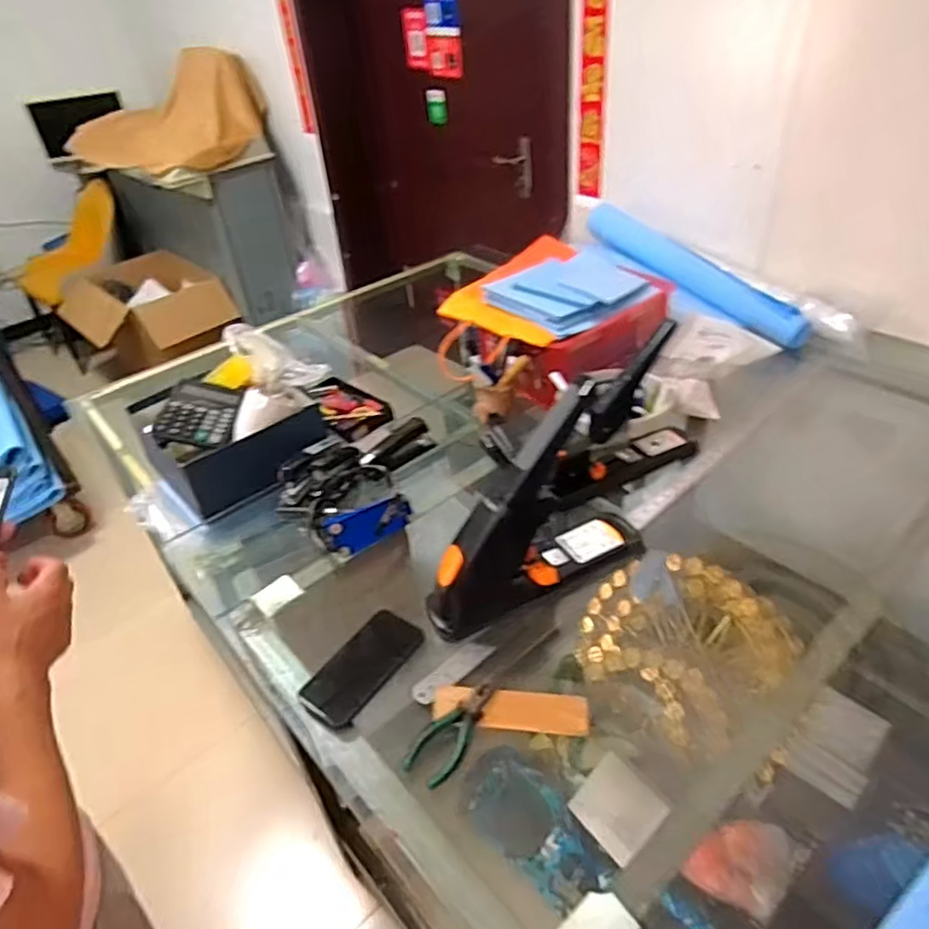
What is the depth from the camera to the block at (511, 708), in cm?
76.1
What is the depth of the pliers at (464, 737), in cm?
75.3
